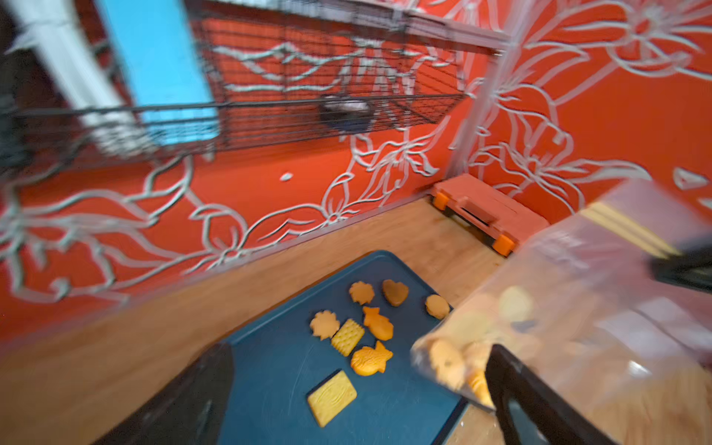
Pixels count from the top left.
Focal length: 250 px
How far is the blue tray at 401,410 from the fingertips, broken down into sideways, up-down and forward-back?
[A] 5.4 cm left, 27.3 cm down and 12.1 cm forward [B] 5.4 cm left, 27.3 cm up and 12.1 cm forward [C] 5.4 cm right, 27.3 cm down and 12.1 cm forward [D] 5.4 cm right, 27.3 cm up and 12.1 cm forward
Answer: [C] 5.4 cm right, 27.3 cm down and 12.1 cm forward
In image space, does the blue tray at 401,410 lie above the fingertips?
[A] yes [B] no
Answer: [B] no
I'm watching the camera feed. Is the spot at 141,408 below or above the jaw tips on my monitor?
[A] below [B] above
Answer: [A] below
